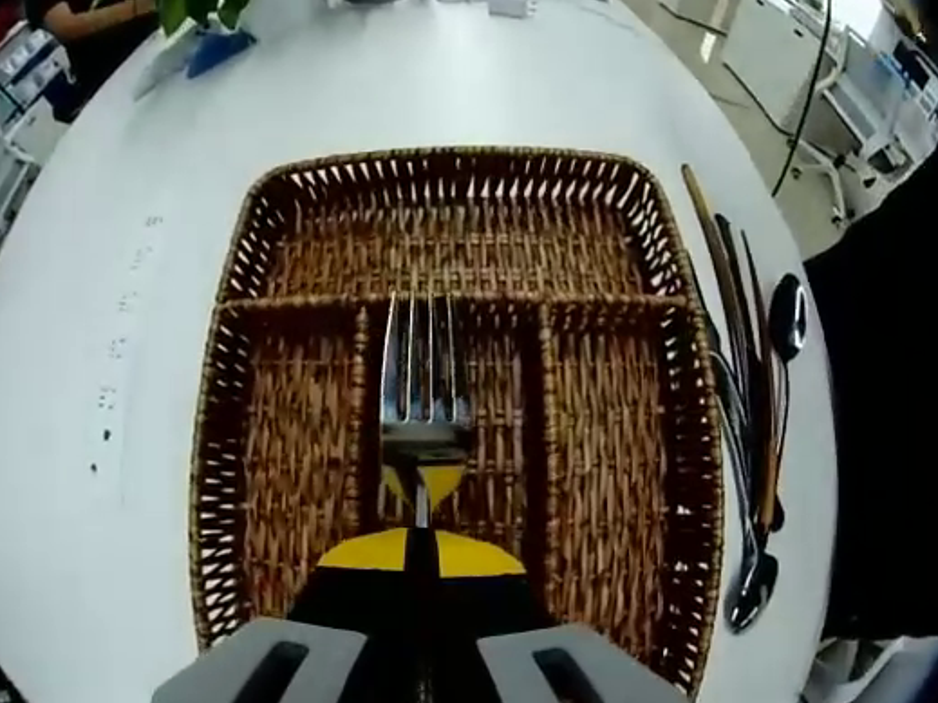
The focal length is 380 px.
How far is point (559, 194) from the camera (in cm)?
22.9
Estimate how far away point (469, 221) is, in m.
0.234
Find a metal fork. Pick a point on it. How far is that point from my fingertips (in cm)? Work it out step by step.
Where the fingertips would meet: at (416, 494), depth: about 12.4 cm
Metal fork: at (425, 409), depth: about 11.7 cm
Forward = object depth - fingertip depth = 11.7 - 12.4 = -0.7 cm
Right of the fingertips: about 0.3 cm
Down from the fingertips: about -3.1 cm
Total distance = sqrt(forward^2 + right^2 + down^2) = sqrt((-0.7)^2 + 0.3^2 + (-3.1)^2) = 3.2 cm
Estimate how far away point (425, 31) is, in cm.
34.5
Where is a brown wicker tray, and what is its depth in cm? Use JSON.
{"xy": [593, 468], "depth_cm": 18.0}
